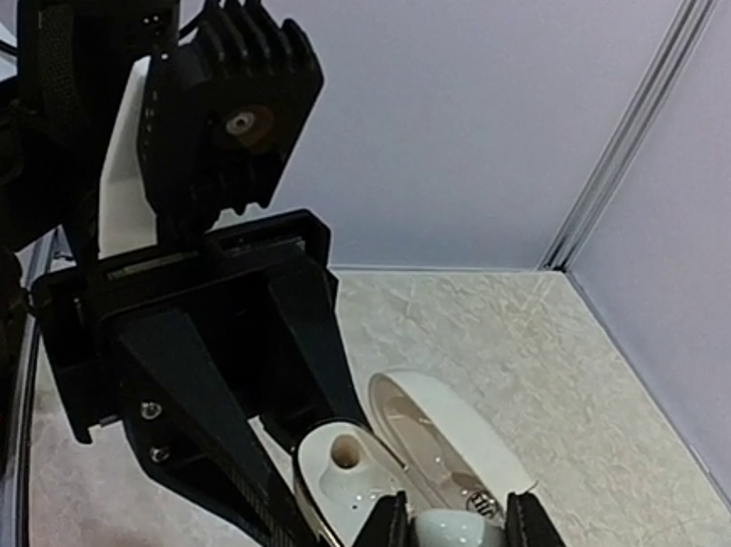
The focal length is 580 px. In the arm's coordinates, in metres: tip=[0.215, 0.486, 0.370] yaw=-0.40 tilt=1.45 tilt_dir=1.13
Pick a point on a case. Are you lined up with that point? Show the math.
Case: pixel (339, 482)
Where the gripper would land, going straight down: (455, 519)
Offset right in the image ≈ -0.019 m
Offset up in the image ≈ 0.012 m
Image right, in the arm's axes = (cos(yaw), sin(yaw)) = (cos(-0.40), sin(-0.40)) = (0.921, -0.389)
Image up, in the arm's axes = (-sin(yaw), cos(yaw)) = (0.389, 0.921)
Move = offset right × image right + offset up × image up = -0.019 × (0.921, -0.389) + 0.012 × (0.389, 0.921) = (-0.013, 0.018) m
Goal = tip + move = (0.215, 0.486) + (-0.013, 0.018) = (0.202, 0.504) m
Distance to move = √((-0.013)² + 0.018²) = 0.022 m
Lined up (within 0.02 m)? 0.022 ≥ 0.02, so no
